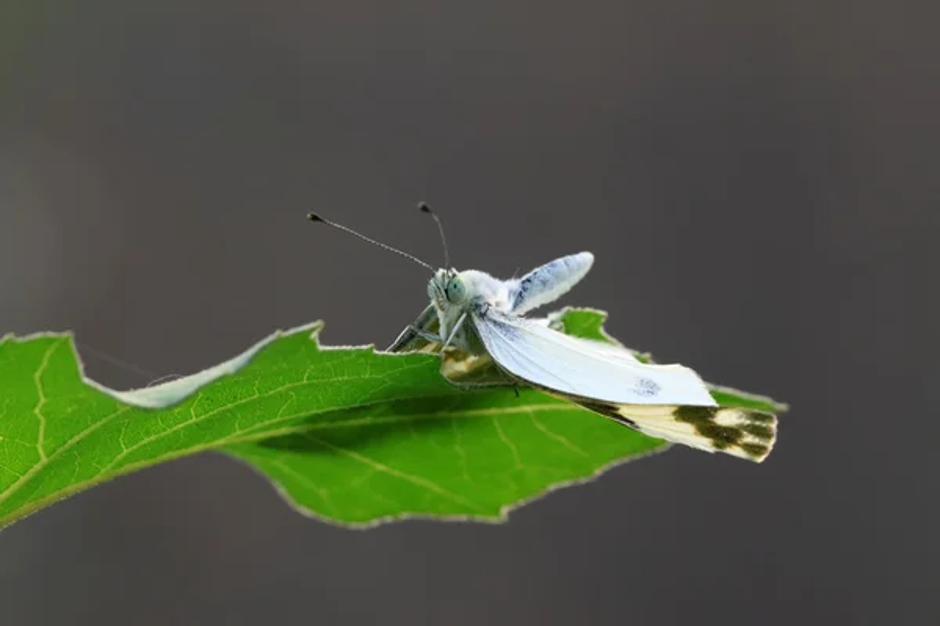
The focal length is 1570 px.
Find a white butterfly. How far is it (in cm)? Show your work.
Position in the image: (574, 357)
Endpoints: (310, 216), (771, 448)
Apparent size = sqrt((771 - 310)**2 + (448 - 216)**2) = 516 px
True size ~ 3.9 cm
Depth = focal length * true size / apparent size = 1570 * 3.9 / 516 = 11.9 cm
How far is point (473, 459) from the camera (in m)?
0.12
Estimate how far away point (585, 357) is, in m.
0.12
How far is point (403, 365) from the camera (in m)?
0.11
